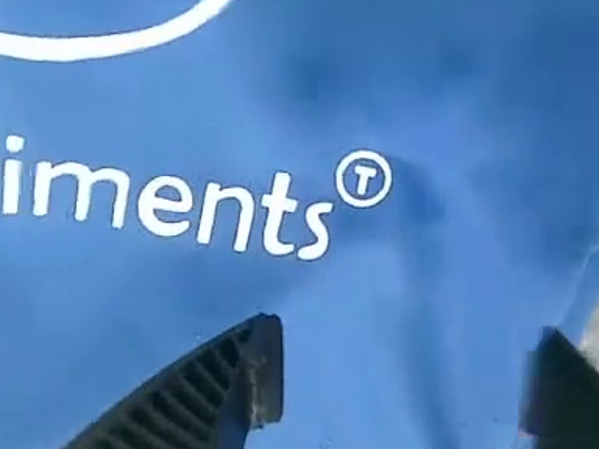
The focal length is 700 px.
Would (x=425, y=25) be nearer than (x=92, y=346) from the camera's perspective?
Yes

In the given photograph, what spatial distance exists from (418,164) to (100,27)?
7.7 cm

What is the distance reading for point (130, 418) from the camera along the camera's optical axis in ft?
0.335

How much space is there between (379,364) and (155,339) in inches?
2.26

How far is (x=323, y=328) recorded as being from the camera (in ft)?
0.567

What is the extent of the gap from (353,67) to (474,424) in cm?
9.2

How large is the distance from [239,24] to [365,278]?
0.065 metres

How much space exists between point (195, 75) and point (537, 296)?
9.3 centimetres

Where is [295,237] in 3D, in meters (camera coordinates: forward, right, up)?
(0.167, -0.001, -0.003)

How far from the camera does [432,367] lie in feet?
0.557

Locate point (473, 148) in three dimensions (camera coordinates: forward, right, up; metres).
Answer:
(0.153, 0.038, 0.017)

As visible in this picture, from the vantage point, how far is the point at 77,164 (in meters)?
0.170

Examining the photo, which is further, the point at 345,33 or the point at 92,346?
the point at 92,346

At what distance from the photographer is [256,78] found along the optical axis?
0.513ft

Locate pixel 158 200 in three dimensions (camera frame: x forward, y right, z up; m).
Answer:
(0.170, -0.034, 0.006)

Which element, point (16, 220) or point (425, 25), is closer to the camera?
point (425, 25)

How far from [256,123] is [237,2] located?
26 mm

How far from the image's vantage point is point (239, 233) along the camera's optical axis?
169 millimetres

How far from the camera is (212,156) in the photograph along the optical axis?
164 mm

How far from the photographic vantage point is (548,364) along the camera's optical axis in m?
0.112

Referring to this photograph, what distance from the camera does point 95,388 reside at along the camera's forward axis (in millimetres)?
188
